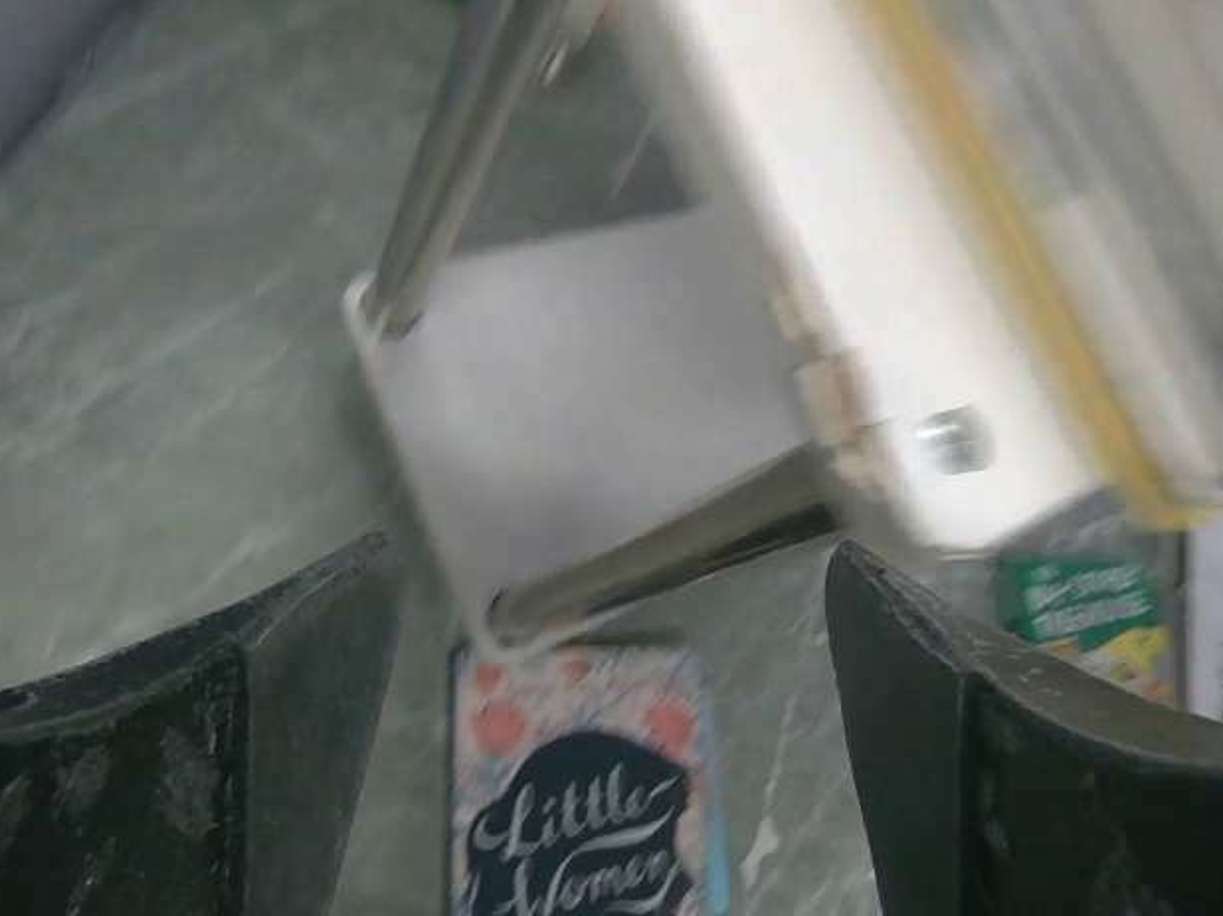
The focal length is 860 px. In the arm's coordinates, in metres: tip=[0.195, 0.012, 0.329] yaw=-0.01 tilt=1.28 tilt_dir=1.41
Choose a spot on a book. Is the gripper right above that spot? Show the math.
Book: at (584, 835)
Going straight down, the gripper lands at: (349, 681)
Gap right in the picture: about 0.117 m
Gap up in the picture: about -0.071 m
Picture right, in the arm's axes = (cos(yaw), sin(yaw)) = (cos(-0.01), sin(-0.01)) = (1.000, -0.010)
Picture up, in the arm's axes = (-sin(yaw), cos(yaw)) = (0.010, 1.000)
Move = gap right * picture right + gap up * picture up = 0.117 * (1.000, -0.010) + (-0.071) * (0.010, 1.000) = (0.116, -0.072) m
Target = tip + move = (0.195, 0.012) + (0.116, -0.072) = (0.311, -0.060) m
Distance to move = sqrt(0.116^2 + (-0.072)^2) = 0.137 m
Lined up (within 0.02 m)? 0.137 >= 0.02, so no
